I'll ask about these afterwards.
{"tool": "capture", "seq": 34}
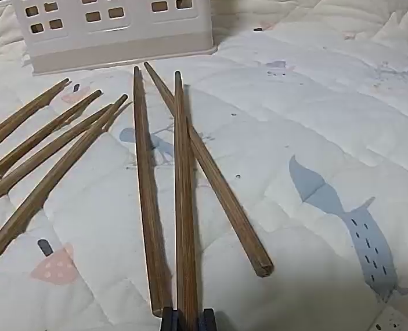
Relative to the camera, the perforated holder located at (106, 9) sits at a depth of 0.30 m.
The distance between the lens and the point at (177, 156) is 0.20 m.
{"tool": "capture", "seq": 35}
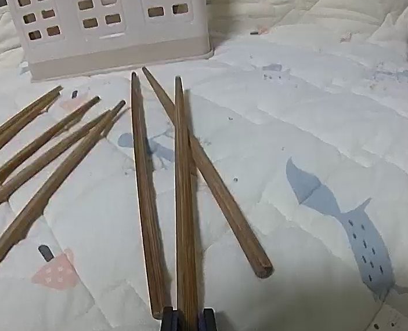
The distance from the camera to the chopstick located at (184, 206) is 0.17 m.
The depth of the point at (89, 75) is 0.33 m.
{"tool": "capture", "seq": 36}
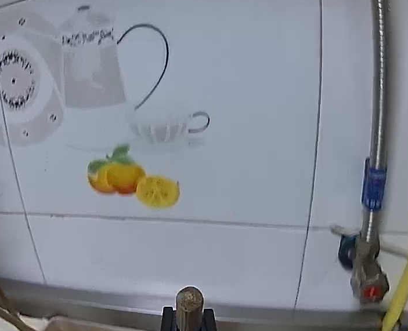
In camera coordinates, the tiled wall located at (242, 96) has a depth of 0.32 m.
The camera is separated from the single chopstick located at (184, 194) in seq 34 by 0.17 m.
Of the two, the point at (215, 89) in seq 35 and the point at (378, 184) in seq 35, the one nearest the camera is the point at (378, 184) in seq 35.
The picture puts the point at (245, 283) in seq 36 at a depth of 0.39 m.
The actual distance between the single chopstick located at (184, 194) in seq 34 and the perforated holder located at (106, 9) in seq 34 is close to 0.22 m.
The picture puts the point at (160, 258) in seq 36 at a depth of 0.39 m.
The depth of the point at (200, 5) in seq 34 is 0.31 m.
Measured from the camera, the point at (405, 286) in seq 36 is 0.34 m away.
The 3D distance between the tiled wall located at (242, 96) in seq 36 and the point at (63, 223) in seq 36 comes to 0.25 m.
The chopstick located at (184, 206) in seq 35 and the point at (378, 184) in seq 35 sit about 0.10 m from each other.
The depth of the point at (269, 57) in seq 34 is 0.32 m.
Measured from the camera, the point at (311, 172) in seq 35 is 0.19 m away.
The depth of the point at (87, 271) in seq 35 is 0.15 m.
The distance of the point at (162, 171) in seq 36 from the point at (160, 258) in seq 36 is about 0.11 m.
